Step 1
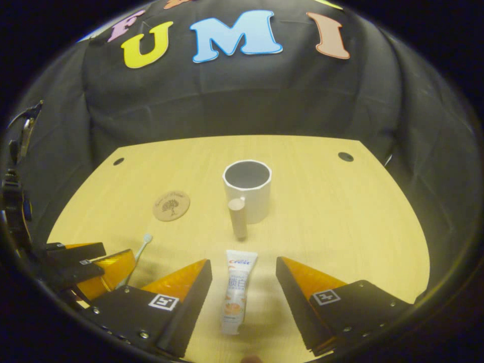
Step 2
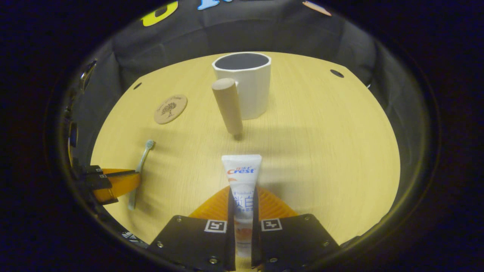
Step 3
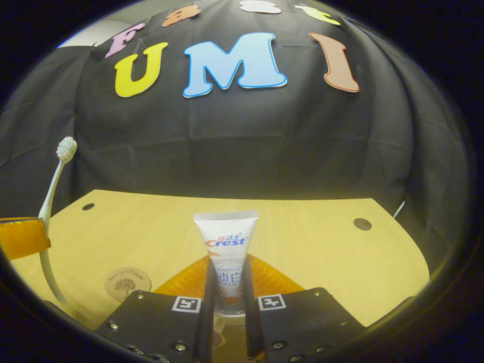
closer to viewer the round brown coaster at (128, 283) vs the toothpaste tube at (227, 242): The toothpaste tube
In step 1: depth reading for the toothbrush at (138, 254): 22.1 cm
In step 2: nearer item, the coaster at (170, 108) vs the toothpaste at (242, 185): The toothpaste
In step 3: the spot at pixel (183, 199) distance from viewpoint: 44.2 cm
